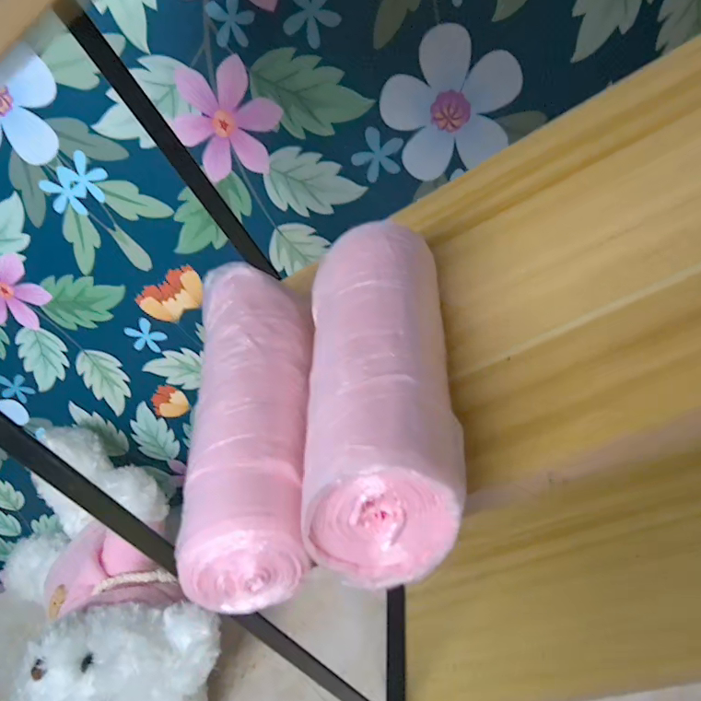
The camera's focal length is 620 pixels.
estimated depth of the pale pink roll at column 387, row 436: 0.175 m
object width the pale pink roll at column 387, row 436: 0.044 m
